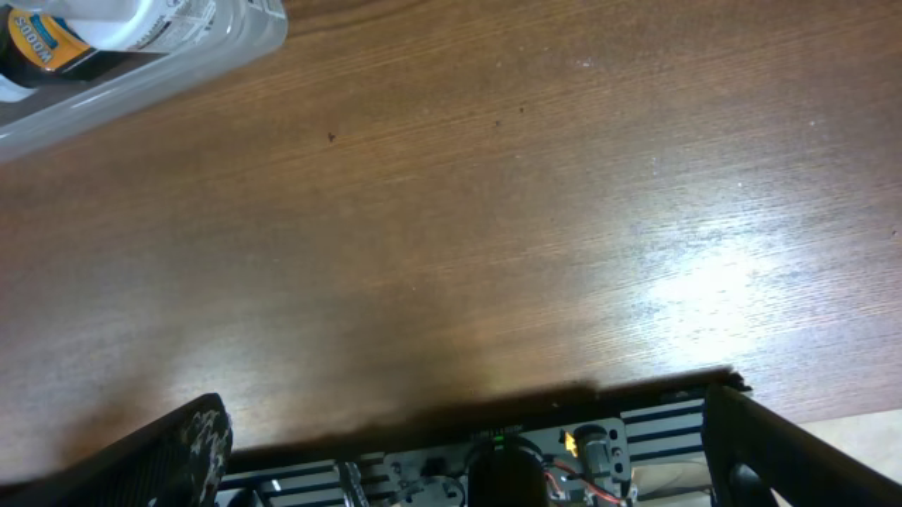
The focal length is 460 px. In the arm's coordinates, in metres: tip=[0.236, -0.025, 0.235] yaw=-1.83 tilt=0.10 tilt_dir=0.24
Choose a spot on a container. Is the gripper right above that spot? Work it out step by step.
Container: pixel (66, 107)
Spot straight below the gripper: (466, 187)
Gap right in the image ≈ -0.284 m
Gap up in the image ≈ 0.053 m
Image right, in the arm's axes = (cos(yaw), sin(yaw)) = (cos(-1.83), sin(-1.83)) = (-0.256, -0.967)
Image up, in the arm's axes = (-sin(yaw), cos(yaw)) = (0.967, -0.256)
Move = gap right × image right + gap up × image up = -0.284 × (-0.256, -0.967) + 0.053 × (0.967, -0.256) = (0.124, 0.261) m
New position = tip + move = (0.236, -0.025) + (0.124, 0.261) = (0.360, 0.236) m
Distance to move = √(0.124² + 0.261²) = 0.289 m
Lined up (within 0.02 m)? 0.289 ≥ 0.02, so no
